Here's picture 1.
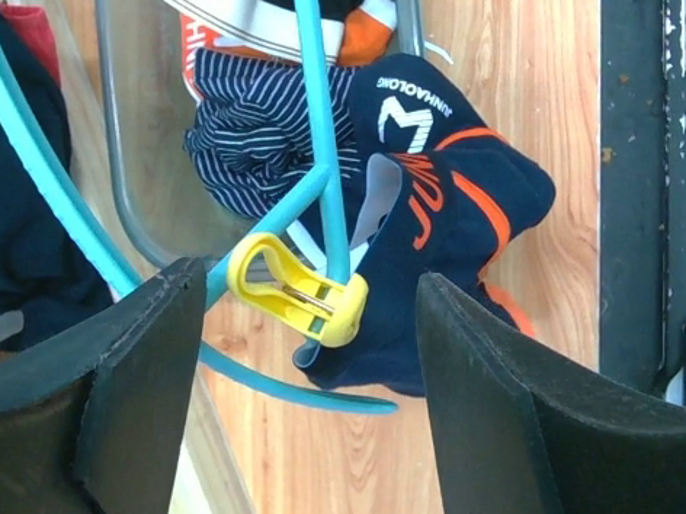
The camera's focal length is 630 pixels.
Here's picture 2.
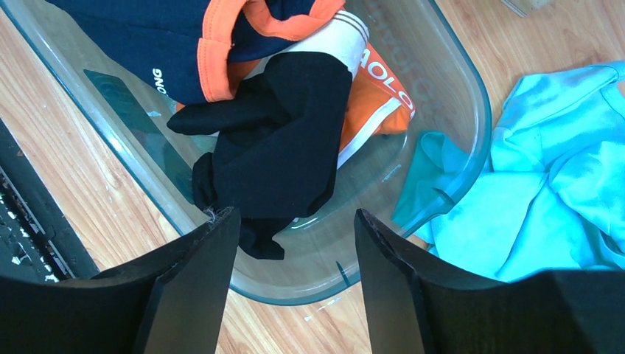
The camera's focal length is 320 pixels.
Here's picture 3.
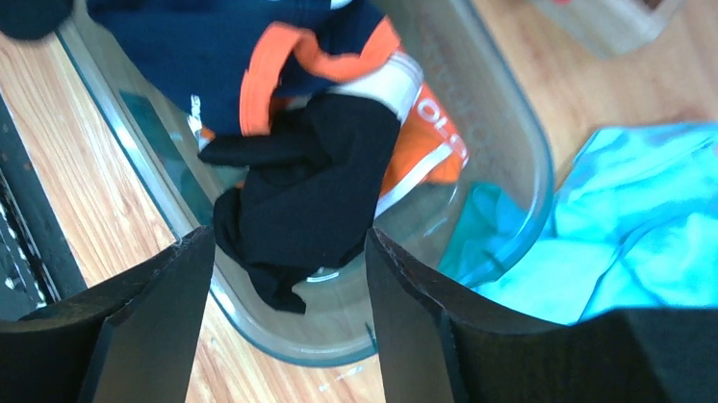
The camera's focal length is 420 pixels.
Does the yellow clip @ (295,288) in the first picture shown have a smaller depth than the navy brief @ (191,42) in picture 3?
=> yes
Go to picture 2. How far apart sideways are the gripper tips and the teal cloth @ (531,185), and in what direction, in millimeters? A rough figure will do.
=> 220 mm right
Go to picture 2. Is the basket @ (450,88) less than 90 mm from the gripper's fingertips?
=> no
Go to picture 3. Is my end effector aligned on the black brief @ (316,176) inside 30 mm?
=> no
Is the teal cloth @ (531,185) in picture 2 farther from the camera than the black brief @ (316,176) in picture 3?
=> yes
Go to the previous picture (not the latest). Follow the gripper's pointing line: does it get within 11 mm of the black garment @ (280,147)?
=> no
